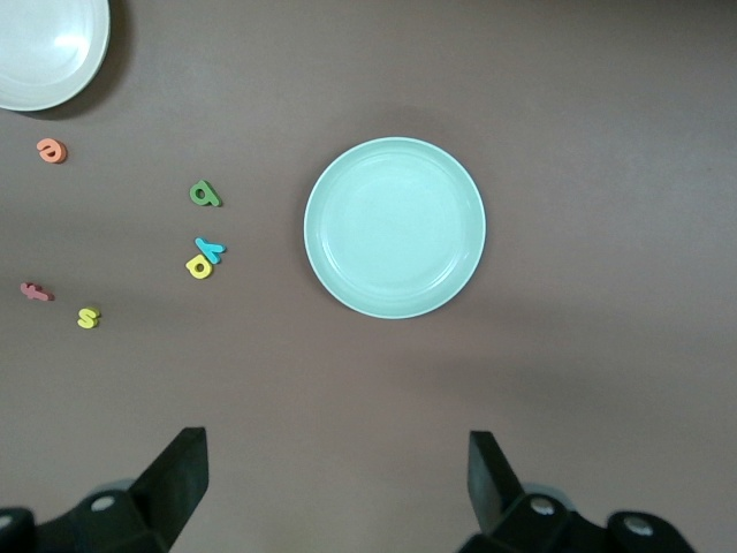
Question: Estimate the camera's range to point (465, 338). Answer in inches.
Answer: It's about 21.2 inches away.

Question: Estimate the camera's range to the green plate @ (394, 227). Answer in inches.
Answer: It's about 20.0 inches away.

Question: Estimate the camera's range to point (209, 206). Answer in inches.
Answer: It's about 20.0 inches away.

